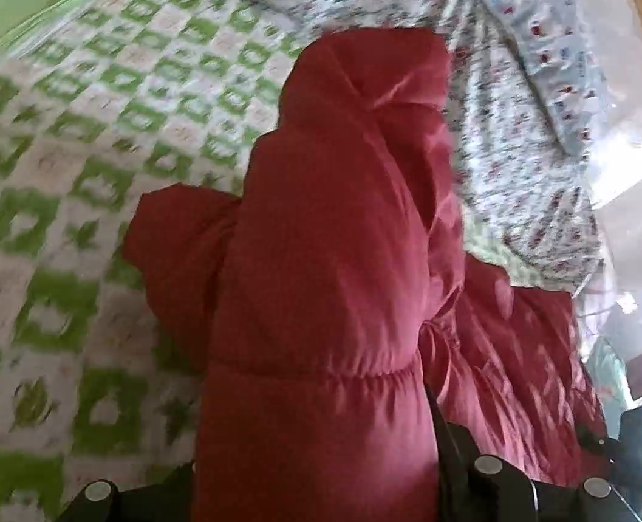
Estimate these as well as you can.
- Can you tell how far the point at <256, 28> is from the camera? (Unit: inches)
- 16.3 inches
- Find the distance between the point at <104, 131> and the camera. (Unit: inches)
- 9.2 inches
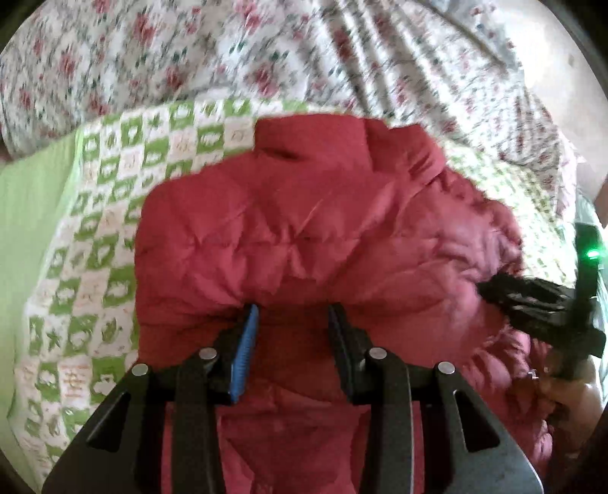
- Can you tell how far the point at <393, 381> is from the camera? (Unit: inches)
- 2.4 inches
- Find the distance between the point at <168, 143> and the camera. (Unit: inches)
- 10.5 inches
